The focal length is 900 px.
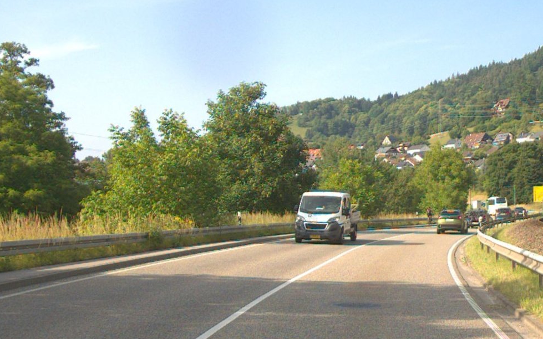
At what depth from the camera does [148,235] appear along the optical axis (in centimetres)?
2996

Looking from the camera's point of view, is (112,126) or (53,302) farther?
(112,126)

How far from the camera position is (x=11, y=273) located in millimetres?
18655

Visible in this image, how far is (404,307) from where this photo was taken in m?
14.3

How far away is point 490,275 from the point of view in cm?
1923

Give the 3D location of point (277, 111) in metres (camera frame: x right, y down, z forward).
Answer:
(0.40, -3.48, 56.98)

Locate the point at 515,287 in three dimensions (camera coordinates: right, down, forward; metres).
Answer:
(4.61, 2.13, 16.54)

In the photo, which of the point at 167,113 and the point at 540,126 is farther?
the point at 540,126

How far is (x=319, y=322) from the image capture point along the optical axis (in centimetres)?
1224

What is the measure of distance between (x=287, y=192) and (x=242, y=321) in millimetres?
44742

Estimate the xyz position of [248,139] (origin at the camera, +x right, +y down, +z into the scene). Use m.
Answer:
(-1.37, -1.70, 54.95)

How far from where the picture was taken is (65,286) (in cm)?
1672

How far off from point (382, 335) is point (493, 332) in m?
1.56

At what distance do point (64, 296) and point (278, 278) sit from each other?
6.05 m

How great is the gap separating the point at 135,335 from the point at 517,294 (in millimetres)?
7421

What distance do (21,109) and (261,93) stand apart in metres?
14.4

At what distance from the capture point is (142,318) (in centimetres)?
1250

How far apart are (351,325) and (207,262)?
42.5ft

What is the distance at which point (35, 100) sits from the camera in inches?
2117

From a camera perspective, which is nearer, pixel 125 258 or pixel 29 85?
pixel 125 258

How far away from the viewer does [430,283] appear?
19152 mm

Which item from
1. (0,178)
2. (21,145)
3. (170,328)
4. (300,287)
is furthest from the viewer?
(21,145)

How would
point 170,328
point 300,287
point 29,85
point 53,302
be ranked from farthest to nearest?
point 29,85 → point 300,287 → point 53,302 → point 170,328
